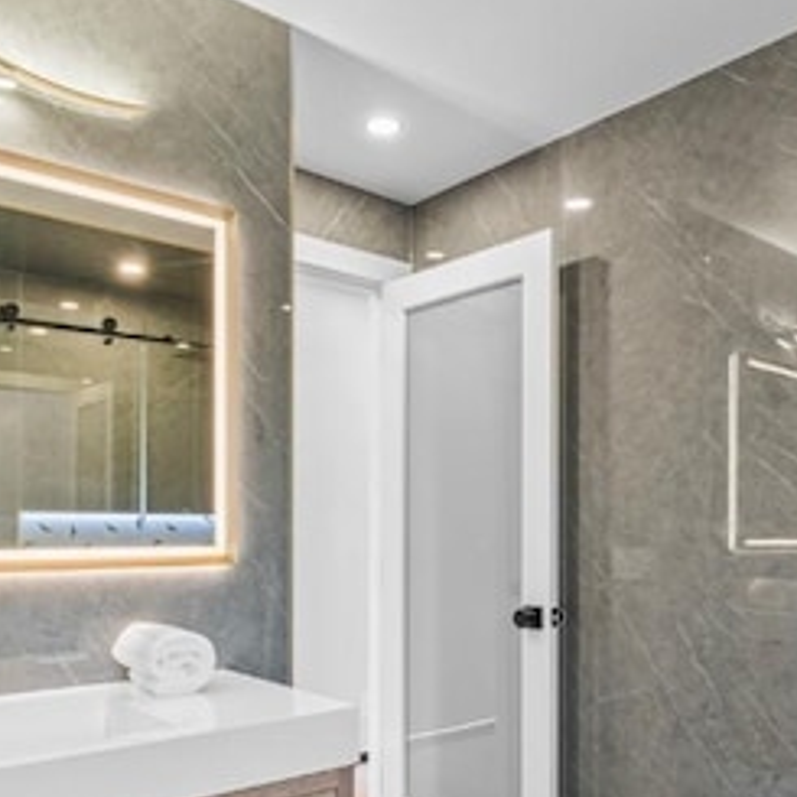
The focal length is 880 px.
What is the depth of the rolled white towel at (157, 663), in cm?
185.8
